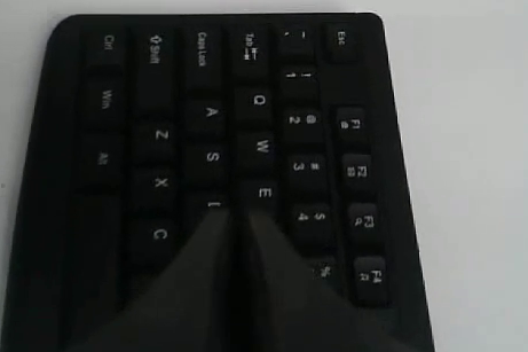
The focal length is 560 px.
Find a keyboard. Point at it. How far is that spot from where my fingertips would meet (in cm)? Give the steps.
Where the fingertips would meet: pixel (237, 277), depth ≈ 12.0 cm
Keyboard: pixel (173, 118), depth ≈ 21.9 cm
Ahead = object depth − fingertip depth = 21.9 − 12.0 = 9.9 cm
Right of the fingertips ≈ -2.3 cm
Down from the fingertips ≈ -3.4 cm
Distance = √(ahead² + right² + down²) = √(9.9² + (-2.3)² + (-3.4)²) = 10.7 cm
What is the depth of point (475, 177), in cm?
23.8
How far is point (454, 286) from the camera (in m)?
0.221
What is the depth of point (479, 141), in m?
0.243
